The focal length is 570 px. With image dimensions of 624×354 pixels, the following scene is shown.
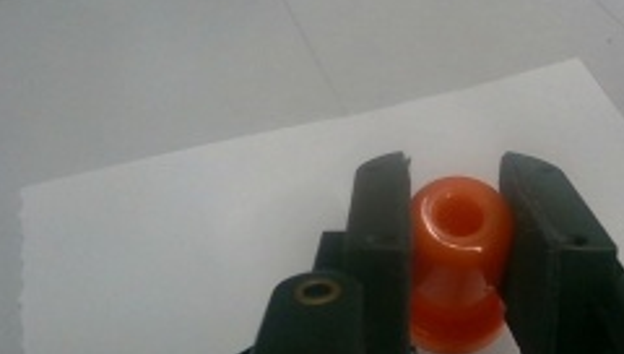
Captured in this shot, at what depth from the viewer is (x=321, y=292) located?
0.07 m

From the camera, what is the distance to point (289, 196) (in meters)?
0.14

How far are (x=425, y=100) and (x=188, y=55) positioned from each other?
0.07 meters

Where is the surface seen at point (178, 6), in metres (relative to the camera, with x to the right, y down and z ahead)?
(-0.041, -0.053, 0.183)

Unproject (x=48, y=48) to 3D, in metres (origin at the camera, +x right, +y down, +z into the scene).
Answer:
(-0.075, -0.037, 0.177)

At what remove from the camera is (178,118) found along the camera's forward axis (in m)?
0.15

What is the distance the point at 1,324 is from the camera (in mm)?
125

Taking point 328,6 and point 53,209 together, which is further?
point 328,6

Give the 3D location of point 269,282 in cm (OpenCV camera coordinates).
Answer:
(-0.9, 2.2, 12.2)

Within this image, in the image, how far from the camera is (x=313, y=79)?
0.16m

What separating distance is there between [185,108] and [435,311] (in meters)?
0.09

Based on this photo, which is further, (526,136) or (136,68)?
(136,68)

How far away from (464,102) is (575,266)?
0.280ft

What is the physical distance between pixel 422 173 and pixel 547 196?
55mm

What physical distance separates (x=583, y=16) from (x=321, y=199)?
102 millimetres

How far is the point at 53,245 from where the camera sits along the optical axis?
0.13m

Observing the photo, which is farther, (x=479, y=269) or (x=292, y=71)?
(x=292, y=71)

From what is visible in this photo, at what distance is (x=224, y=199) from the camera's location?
0.448ft

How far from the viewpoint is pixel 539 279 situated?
0.07 m

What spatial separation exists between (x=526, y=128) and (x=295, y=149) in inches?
2.34

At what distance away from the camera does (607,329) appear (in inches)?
2.55

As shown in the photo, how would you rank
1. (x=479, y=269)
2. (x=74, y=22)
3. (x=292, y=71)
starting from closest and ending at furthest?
(x=479, y=269) < (x=292, y=71) < (x=74, y=22)

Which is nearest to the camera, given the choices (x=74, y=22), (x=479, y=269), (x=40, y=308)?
(x=479, y=269)
